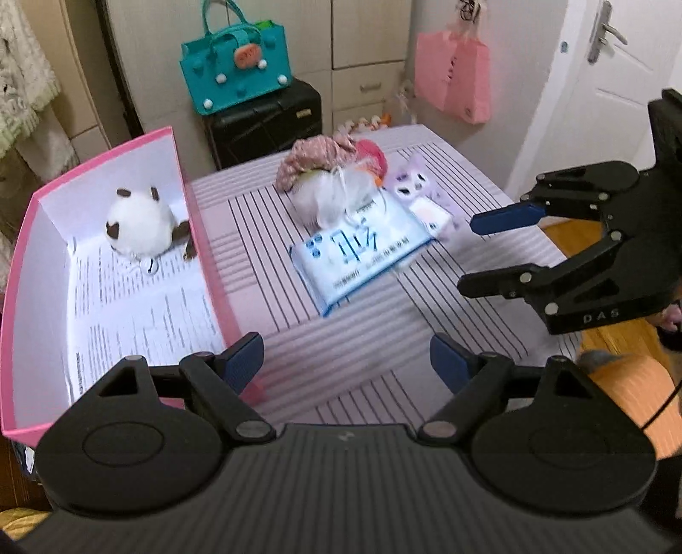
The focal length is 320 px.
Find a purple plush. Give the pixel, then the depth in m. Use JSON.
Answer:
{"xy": [418, 183], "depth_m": 0.344}

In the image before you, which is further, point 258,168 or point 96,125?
point 96,125

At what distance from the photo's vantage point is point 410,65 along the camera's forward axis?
1.100 m

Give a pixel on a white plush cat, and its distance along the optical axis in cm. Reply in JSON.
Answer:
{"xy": [136, 222], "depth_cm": 27.2}

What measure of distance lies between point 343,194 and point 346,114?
1.054 meters

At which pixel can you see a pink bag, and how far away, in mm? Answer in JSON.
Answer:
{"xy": [451, 76], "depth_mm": 849}

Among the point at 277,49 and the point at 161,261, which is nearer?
the point at 161,261

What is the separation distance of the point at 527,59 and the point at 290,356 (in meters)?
0.910

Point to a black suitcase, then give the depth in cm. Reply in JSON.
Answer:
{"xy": [264, 124], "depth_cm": 81.9}

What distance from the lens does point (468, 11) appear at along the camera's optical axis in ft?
2.231

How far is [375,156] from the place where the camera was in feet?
1.227

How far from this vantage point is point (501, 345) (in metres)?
0.267

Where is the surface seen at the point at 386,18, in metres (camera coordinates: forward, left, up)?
(0.913, -0.158, 0.904)

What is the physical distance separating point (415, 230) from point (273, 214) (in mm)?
164

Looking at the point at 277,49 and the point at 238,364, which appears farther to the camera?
the point at 277,49

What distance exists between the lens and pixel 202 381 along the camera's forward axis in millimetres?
77

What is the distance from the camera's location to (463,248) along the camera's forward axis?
33.6 cm

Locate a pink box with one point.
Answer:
(204, 255)

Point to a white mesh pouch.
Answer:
[336, 191]

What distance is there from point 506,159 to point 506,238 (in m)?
0.680

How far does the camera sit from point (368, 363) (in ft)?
0.845

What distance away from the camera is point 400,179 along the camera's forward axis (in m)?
0.350

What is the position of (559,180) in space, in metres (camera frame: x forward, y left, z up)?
(0.185, -0.155, 0.060)
